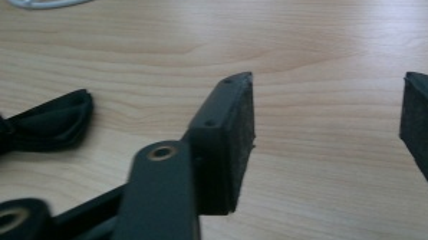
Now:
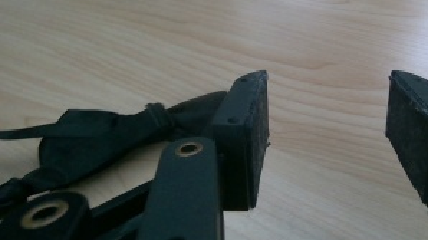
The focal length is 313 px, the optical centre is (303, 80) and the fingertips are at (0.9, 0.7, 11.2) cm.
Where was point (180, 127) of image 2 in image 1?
[24, 132]
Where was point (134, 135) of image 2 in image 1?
out of view
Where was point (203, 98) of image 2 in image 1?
[56, 100]
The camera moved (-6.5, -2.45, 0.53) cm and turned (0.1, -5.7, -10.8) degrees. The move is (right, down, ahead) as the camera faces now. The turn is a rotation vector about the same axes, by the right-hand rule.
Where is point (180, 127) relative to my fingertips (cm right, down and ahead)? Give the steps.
Same point in image 1: (24, 132)
Lens distortion: small
Without the rotation = (24, 132) rotated by (-0.1, 5.7, 10.8) degrees = (71, 82)
Parallax in x = 71 - 180 = -109 px
Pixels from centre = 71 - 303 = -232 px
Depth = (focal length * move right - pixels from centre * move ahead) / parallax = (313 * (-6.5) - (-232) * 0.53) / (-109) = (-2034.5 - (-122.96)) / (-109) = -1911.54 / (-109) = 17.5 cm
Right of the camera = (x - centre x) * depth / focal length = (180 - 303) * 17.5 / 313 = -6.9 cm
Down from the camera = (y - centre y) * depth / focal length = (127 - 80) * 17.5 / 313 = 2.6 cm
Offset = (right, down, depth) - fingertips = (-6.9, 2.6, 17.5) - (0.9, 0.7, 11.2) = (-7.8, 1.9, 6.3) cm
Between the fingers? no
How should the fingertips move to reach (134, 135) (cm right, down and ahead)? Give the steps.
Same point in image 1: out of view, so can't triangulate
Depth ~ 16.3 cm
Right of the camera = (x - centre x) * depth / focal length = (134 - 303) * 16.3 / 313 = -8.8 cm
Down from the camera = (y - centre y) * depth / focal length = (135 - 80) * 16.3 / 313 = 2.9 cm
Offset = (right, down, depth) - fingertips = (-8.8, 2.9, 16.3) - (0.9, 0.7, 11.2) = (-9.7, 2.2, 5.1) cm
Between the fingers? no
